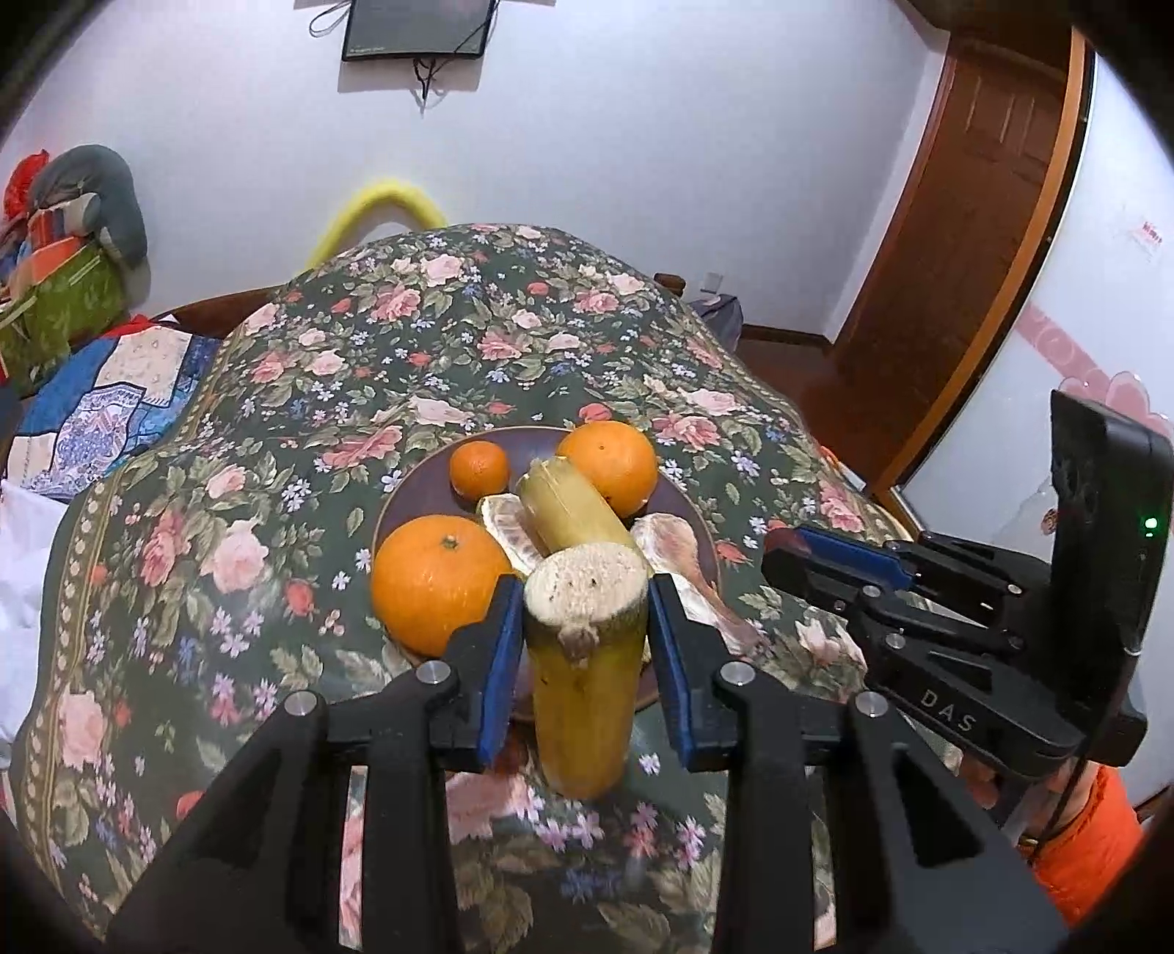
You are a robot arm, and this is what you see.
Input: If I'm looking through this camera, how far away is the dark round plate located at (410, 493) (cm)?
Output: It's roughly 25.0 cm from the lens.
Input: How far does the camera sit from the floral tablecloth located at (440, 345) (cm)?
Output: Looks like 44.2 cm.
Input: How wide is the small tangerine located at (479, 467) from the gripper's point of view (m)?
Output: roughly 0.037 m
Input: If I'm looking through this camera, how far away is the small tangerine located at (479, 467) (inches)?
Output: About 10.0 in.
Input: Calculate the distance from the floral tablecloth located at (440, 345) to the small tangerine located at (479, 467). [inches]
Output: It's about 9.7 in.
